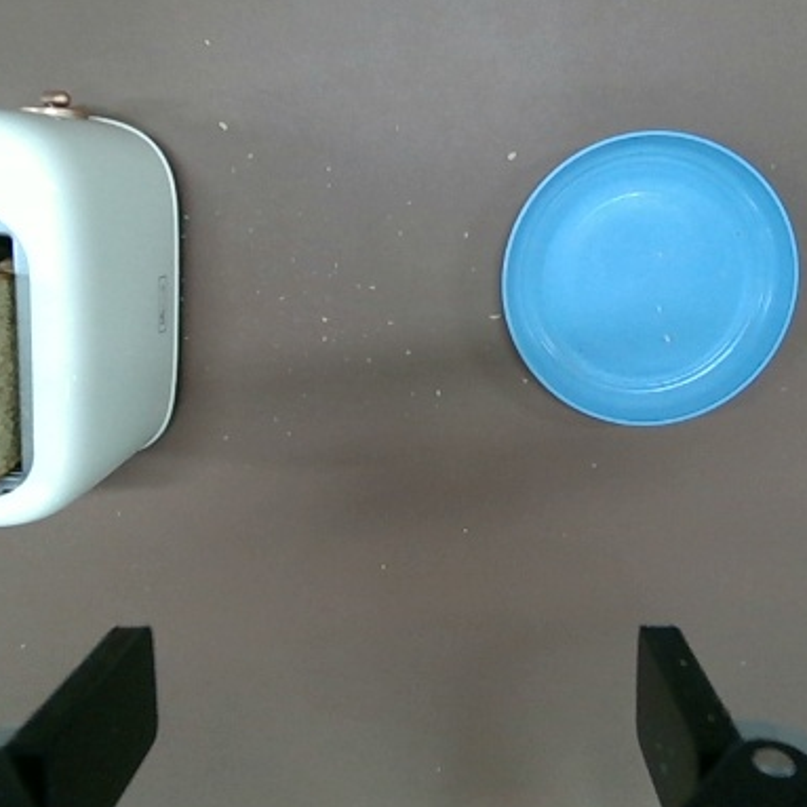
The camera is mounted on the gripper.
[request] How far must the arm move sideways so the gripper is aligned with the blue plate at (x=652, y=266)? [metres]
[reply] right 0.147 m
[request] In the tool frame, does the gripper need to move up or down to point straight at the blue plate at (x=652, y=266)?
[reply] up
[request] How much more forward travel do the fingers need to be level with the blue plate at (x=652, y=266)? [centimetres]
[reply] 40.5 cm
